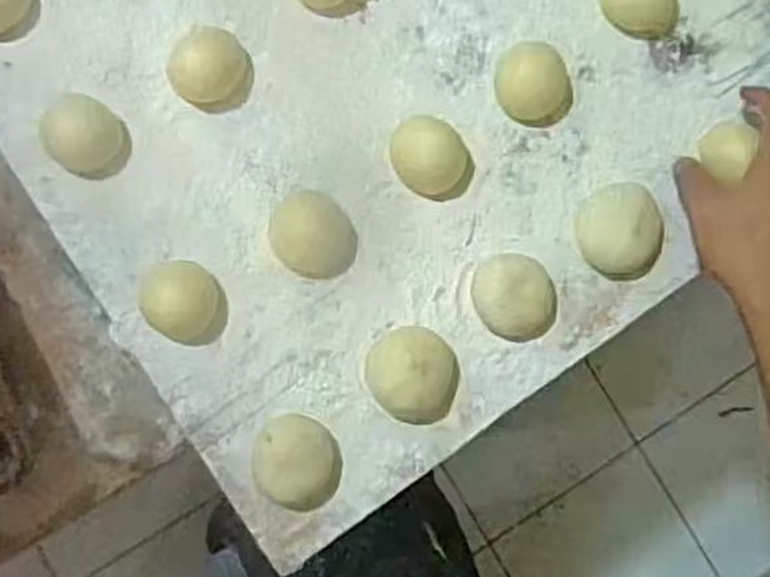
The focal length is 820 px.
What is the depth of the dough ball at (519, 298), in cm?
54.4
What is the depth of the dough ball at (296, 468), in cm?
52.0
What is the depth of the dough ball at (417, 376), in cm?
53.4
